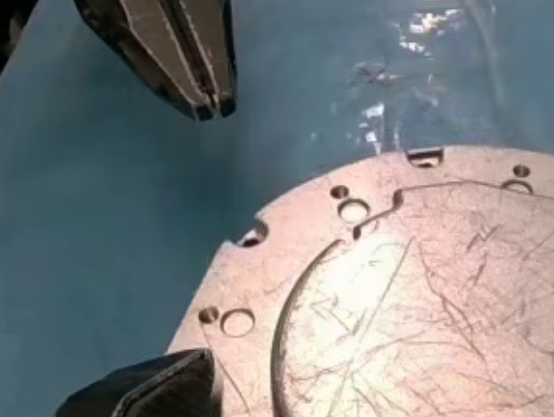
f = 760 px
Which is nearer to us in this shot, the spot at pixel x=267, y=62 or the spot at pixel x=265, y=165?
[A] the spot at pixel x=267, y=62
[B] the spot at pixel x=265, y=165
[B]
From the camera's point of view, how much farther is the spot at pixel x=215, y=24 than the spot at pixel x=83, y=410?
[A] 60.5 cm
[B] 28.8 cm
[C] 6.5 cm
[D] 13.7 cm
[C]
Does the spot at pixel x=342, y=363 lie beyond 5 cm of the camera?
[A] Yes
[B] No
[A]
How much distance separates the camera from the spot at pixel x=20, y=234?
[A] 21.4 cm
[B] 11.2 cm
[A]
Quick one: depth of the spot at pixel x=143, y=288?
[A] 18.9 cm
[B] 41.1 cm
[A]
